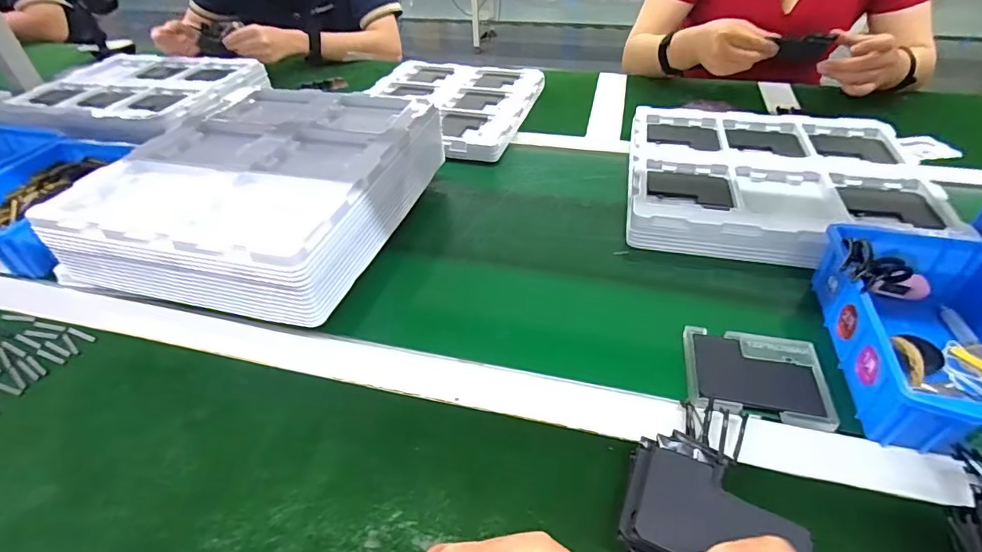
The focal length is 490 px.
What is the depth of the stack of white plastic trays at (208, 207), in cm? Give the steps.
Opposite edges: (25, 212), (375, 256)
Actual size ≈ 38.9 cm
Apparent size = √((375 − 25)² + (256 − 212)²) = 353 px
Distance = focal length × actual size ÷ apparent size = 490 × 38.9 ÷ 353 = 54.0 cm
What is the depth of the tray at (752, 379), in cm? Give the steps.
Opposite edges: (684, 364), (829, 389)
Actual size ≈ 11.8 cm
Apparent size = √((829 − 684)² + (389 − 364)²) = 147 px
Distance = focal length × actual size ÷ apparent size = 490 × 11.8 ÷ 147 = 39.3 cm
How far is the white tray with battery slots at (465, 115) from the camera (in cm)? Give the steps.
Opposite edges: (366, 90), (535, 103)
Actual size ≈ 28.2 cm
Apparent size = √((535 − 366)² + (103 − 90)²) = 169 px
Distance = focal length × actual size ÷ apparent size = 490 × 28.2 ÷ 169 = 81.8 cm
